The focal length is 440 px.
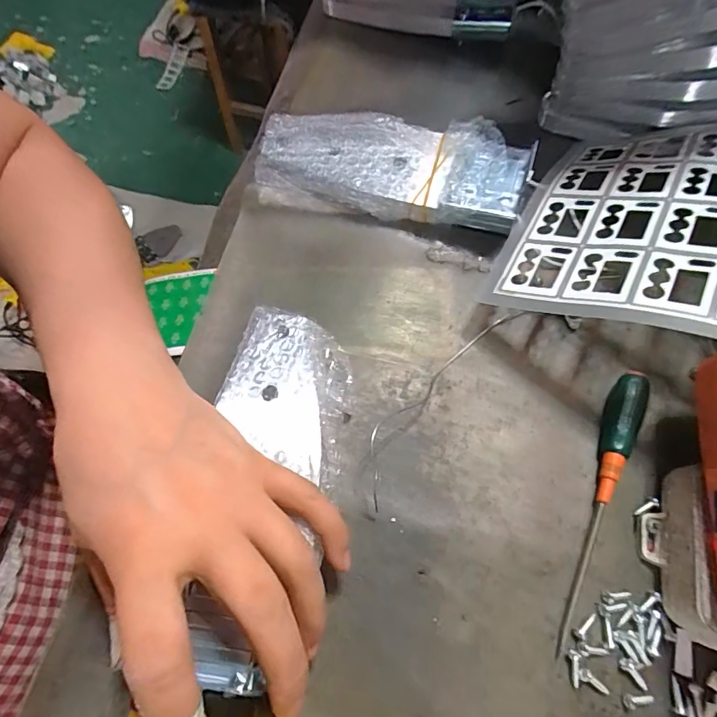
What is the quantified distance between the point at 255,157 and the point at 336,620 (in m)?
0.290

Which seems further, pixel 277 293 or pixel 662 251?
pixel 277 293

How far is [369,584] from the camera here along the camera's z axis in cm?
20.9

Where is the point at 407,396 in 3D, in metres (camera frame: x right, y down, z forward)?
(0.028, 0.022, 0.249)

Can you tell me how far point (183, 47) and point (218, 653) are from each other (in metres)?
1.803

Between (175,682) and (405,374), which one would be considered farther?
(405,374)

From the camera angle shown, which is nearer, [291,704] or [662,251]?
[291,704]

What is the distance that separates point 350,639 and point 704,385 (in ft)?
0.676

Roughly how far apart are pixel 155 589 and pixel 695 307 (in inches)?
9.72

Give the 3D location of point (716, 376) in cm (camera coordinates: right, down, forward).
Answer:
(16.5, 0.9, 20.3)

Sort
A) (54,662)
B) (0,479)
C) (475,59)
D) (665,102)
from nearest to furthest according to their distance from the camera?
(54,662) → (0,479) → (665,102) → (475,59)

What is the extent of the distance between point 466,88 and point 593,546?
0.337 meters

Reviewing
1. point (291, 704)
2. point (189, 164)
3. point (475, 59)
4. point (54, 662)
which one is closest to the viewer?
point (291, 704)

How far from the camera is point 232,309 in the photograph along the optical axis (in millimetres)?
271

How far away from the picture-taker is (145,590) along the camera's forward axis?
14.2 centimetres

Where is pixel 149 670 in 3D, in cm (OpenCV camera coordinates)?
(-6.3, 9.3, 12.7)

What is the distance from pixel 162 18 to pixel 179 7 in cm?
8.7

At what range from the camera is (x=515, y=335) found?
0.269m

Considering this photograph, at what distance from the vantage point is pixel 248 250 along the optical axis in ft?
0.939

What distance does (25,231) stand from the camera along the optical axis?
0.228 m

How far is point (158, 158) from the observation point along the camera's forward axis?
1436 mm

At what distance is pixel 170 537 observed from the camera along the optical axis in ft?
0.498

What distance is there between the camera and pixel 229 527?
0.162 meters
